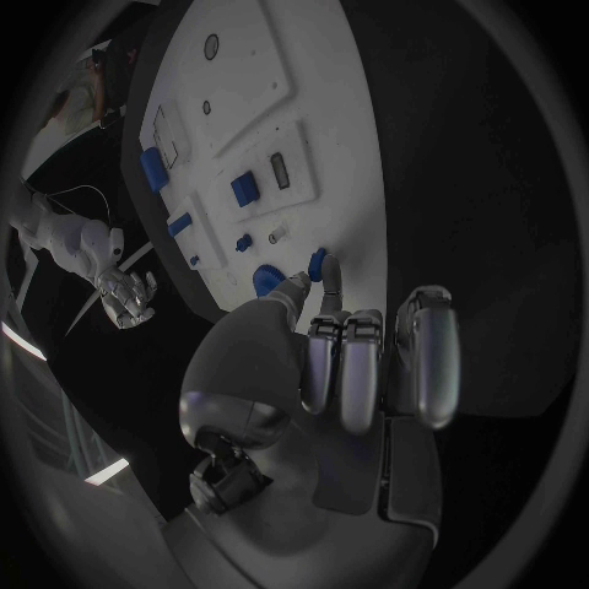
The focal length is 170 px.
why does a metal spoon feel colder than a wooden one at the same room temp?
Metal conducts heat away from your skin faster than wood does.
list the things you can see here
A robot hand, a second robot arm and hand, a white table, pale boards, and several blue parts.
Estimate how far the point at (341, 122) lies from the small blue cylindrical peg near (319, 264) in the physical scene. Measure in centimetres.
about 8 cm
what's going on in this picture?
A wrist camera view shows a robot hand pinching a small part at a table while another robot hand hangs off to the side.
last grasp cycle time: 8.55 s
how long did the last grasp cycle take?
8.55 s
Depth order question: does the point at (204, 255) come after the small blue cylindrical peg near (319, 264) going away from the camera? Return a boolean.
true
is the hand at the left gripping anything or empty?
It looks empty.
